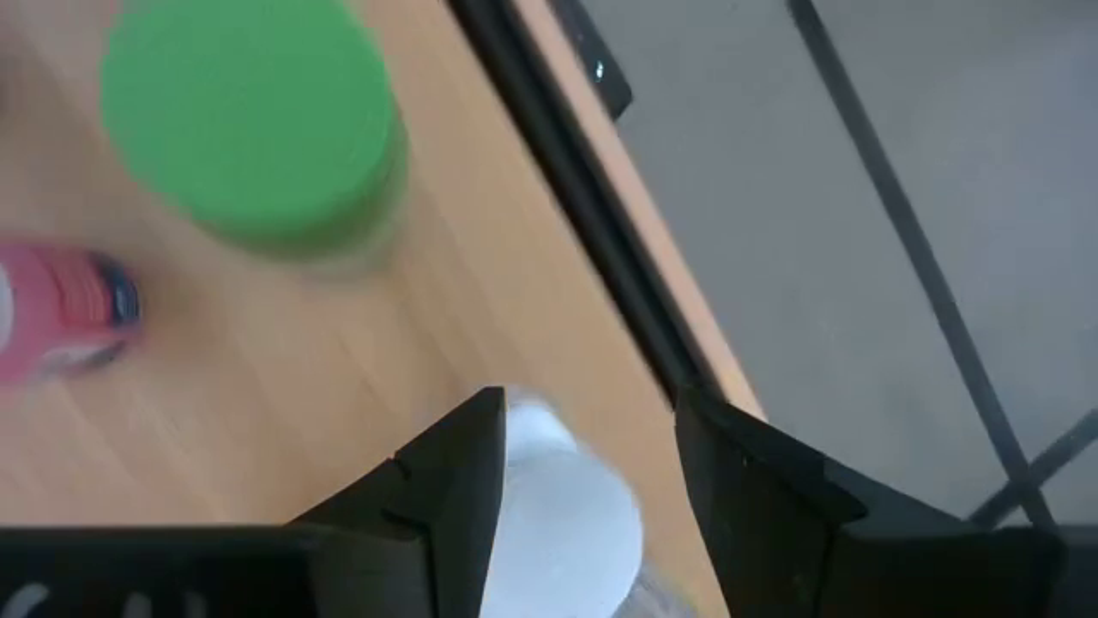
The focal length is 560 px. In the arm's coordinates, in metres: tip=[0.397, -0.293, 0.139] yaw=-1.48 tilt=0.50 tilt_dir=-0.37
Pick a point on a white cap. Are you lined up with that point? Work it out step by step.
White cap: at (567, 514)
Spot straight below the gripper: (515, 385)
Offset right in the picture ≈ -0.004 m
Offset up in the picture ≈ -0.023 m
Picture right, in the arm's axes = (cos(yaw), sin(yaw)) = (cos(-1.48), sin(-1.48)) = (0.091, -0.996)
Picture up, in the arm's axes = (-sin(yaw), cos(yaw)) = (0.996, 0.091)
Move = offset right * picture right + offset up * picture up = -0.004 * (0.091, -0.996) + (-0.023) * (0.996, 0.091) = (-0.023, 0.002) m
Target = tip + move = (0.397, -0.293) + (-0.023, 0.002) = (0.374, -0.291) m
Length of the move = sqrt((-0.023)^2 + 0.002^2) = 0.023 m
Lined up (within 0.02 m)? 0.023 >= 0.02, so no
